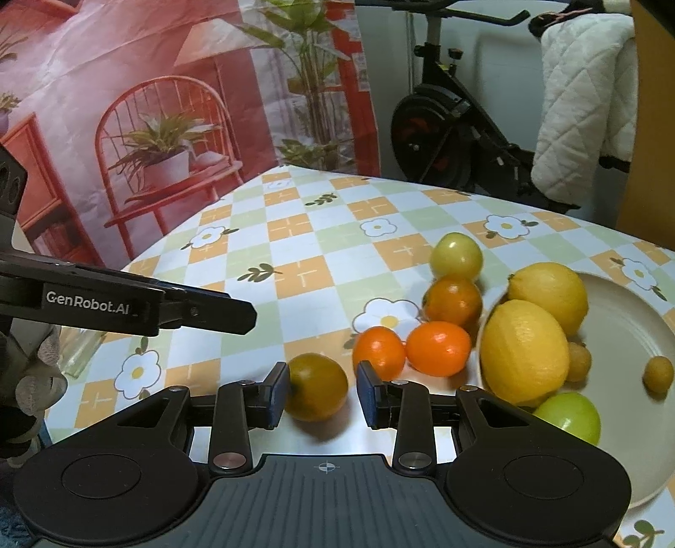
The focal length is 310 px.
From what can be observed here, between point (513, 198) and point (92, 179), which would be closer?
point (92, 179)

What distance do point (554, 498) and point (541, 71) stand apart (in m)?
1.32

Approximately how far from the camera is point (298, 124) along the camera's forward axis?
88.6cm

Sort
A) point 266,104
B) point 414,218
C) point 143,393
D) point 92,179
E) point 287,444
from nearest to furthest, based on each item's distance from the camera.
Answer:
point 287,444 < point 143,393 < point 414,218 < point 92,179 < point 266,104

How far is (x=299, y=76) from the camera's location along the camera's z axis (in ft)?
2.59

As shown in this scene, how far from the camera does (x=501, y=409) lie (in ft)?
0.24

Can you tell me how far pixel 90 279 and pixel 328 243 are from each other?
0.28 meters

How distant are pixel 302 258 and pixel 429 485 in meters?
0.30

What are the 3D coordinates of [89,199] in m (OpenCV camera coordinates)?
(-0.673, -0.275, 0.687)

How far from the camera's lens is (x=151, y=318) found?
107 millimetres

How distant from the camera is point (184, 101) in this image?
0.69 meters

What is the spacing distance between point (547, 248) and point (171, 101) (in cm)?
90.8

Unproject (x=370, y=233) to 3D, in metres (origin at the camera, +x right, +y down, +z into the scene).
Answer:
(0.052, -0.069, 0.345)

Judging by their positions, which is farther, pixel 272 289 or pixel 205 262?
pixel 205 262

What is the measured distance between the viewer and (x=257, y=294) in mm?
300

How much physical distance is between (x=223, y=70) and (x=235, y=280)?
0.74m

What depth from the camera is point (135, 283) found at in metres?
0.10

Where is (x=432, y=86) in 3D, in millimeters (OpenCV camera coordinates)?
(401, -773, 928)

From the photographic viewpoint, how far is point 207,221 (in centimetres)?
45.7

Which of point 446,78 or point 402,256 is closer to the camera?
point 402,256

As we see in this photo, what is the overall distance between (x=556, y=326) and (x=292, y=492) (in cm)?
16.7

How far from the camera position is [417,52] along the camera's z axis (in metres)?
0.88

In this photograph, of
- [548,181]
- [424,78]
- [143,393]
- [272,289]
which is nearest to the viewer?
[143,393]
